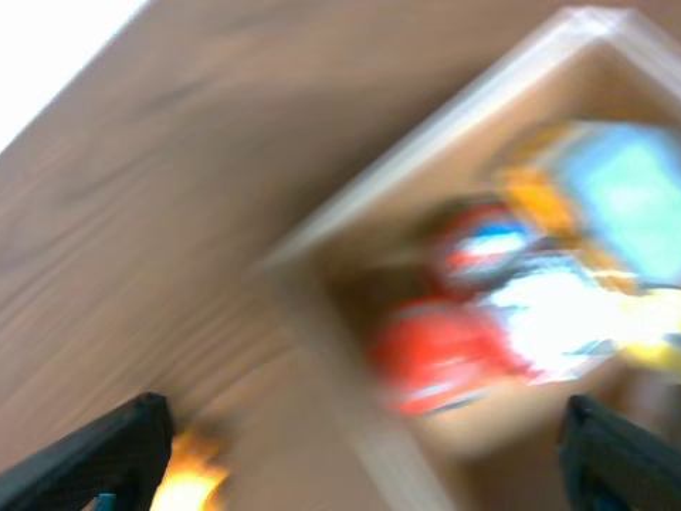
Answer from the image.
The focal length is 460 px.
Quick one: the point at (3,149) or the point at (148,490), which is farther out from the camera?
The point at (3,149)
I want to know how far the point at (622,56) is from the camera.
About 11.4 inches
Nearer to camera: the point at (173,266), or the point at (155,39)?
The point at (173,266)
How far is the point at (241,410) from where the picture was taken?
About 12.3 inches
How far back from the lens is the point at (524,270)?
About 8.2 inches
